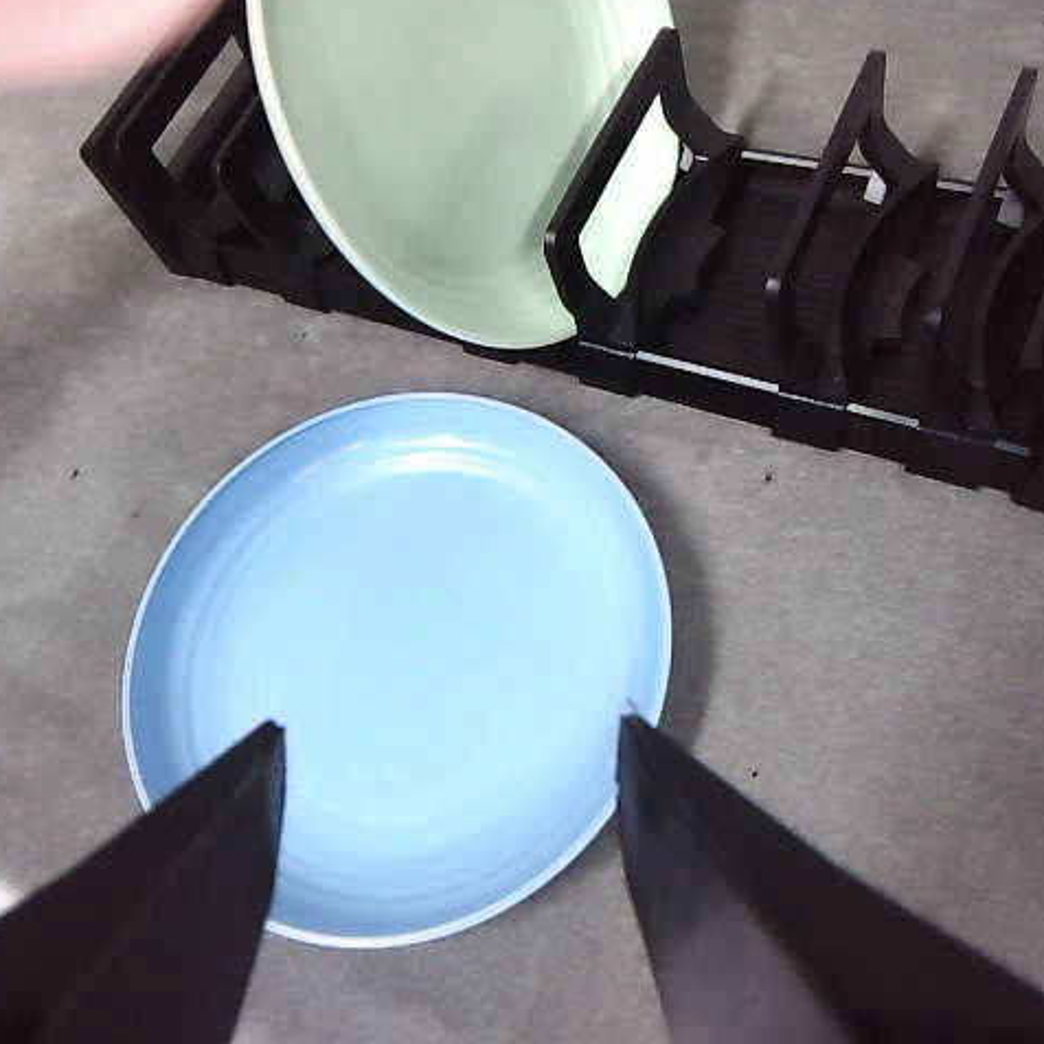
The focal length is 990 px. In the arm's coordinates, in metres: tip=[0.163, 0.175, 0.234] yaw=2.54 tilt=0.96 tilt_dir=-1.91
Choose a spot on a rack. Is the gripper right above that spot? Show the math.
Rack: pixel (867, 279)
Spot straight below the gripper: (690, 960)
Offset right in the picture ≈ 0.094 m
Offset up in the picture ≈ 0.222 m
Picture right, in the arm's axes = (cos(yaw), sin(yaw)) = (cos(2.54), sin(2.54)) = (-0.824, 0.566)
Picture up, in the arm's axes = (-sin(yaw), cos(yaw)) = (-0.566, -0.824)
Move = offset right × picture right + offset up × picture up = 0.094 × (-0.824, 0.566) + 0.222 × (-0.566, -0.824) = (-0.203, -0.130) m
Goal = tip + move = (0.163, 0.175) + (-0.203, -0.130) = (-0.040, 0.045) m
Distance to move = √((-0.203)² + (-0.130)²) = 0.241 m
Lined up (within 0.02 m)? 0.241 ≥ 0.02, so no
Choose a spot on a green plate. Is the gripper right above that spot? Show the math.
Green plate: pixel (452, 145)
Spot straight below the gripper: (690, 960)
Offset right in the picture ≈ -0.042 m
Offset up in the picture ≈ 0.268 m
Picture right, in the arm's axes = (cos(yaw), sin(yaw)) = (cos(2.54), sin(2.54)) = (-0.824, 0.566)
Picture up, in the arm's axes = (-sin(yaw), cos(yaw)) = (-0.566, -0.824)
Move = offset right × picture right + offset up × picture up = -0.042 × (-0.824, 0.566) + 0.268 × (-0.566, -0.824) = (-0.117, -0.245) m
Goal = tip + move = (0.163, 0.175) + (-0.117, -0.245) = (0.046, -0.070) m
Distance to move = √((-0.117)² + (-0.245)²) = 0.272 m
Lined up (within 0.02 m)? 0.272 ≥ 0.02, so no
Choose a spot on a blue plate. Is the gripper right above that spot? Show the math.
Blue plate: pixel (393, 650)
Spot straight below the gripper: (690, 960)
Offset right in the picture ≈ -0.091 m
Offset up in the picture ≈ 0.105 m
Picture right, in the arm's axes = (cos(yaw), sin(yaw)) = (cos(2.54), sin(2.54)) = (-0.824, 0.566)
Picture up, in the arm's axes = (-sin(yaw), cos(yaw)) = (-0.566, -0.824)
Move = offset right × picture right + offset up × picture up = -0.091 × (-0.824, 0.566) + 0.105 × (-0.566, -0.824) = (0.016, -0.138) m
Goal = tip + move = (0.163, 0.175) + (0.016, -0.138) = (0.179, 0.037) m
Distance to move = √(0.016² + (-0.138)²) = 0.139 m
Lined up (within 0.02 m)? 0.139 ≥ 0.02, so no
